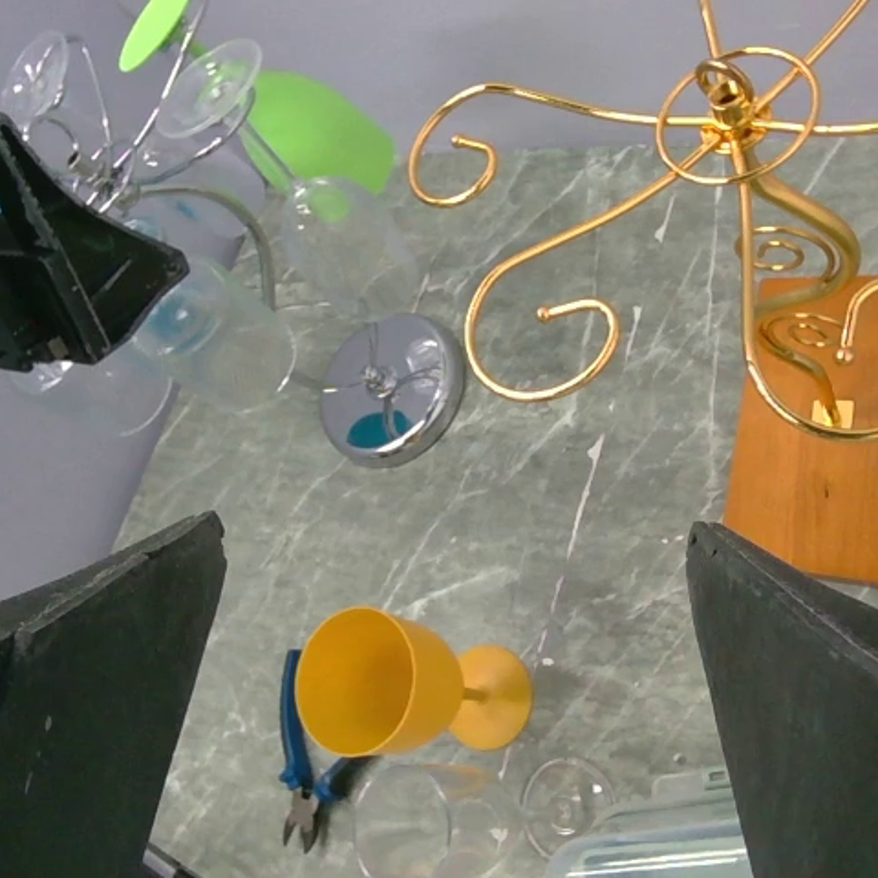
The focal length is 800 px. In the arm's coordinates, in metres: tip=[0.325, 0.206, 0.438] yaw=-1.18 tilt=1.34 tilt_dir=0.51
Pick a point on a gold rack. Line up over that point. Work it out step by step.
Gold rack: at (781, 324)
Spot straight below the gripper: (802, 721)
Gap right in the picture ≈ 0.043 m (measured parallel to the ground, though from here the point appears left of the landing spot)
Gap up in the picture ≈ 0.193 m
Picture right, in the arm's axes = (cos(yaw), sin(yaw)) = (cos(-1.18), sin(-1.18)) = (0.381, -0.925)
Picture up, in the arm's axes = (-sin(yaw), cos(yaw)) = (0.925, 0.381)
Move = gap right · picture right + gap up · picture up = 0.043 · (0.381, -0.925) + 0.193 · (0.925, 0.381) = (0.195, 0.034) m
Goal = tip + move = (0.325, 0.206) + (0.195, 0.034) = (0.520, 0.240) m
Distance to move = √(0.195² + 0.034²) = 0.198 m
Already lined up (within 0.02 m)? 0.198 ≥ 0.02, so no
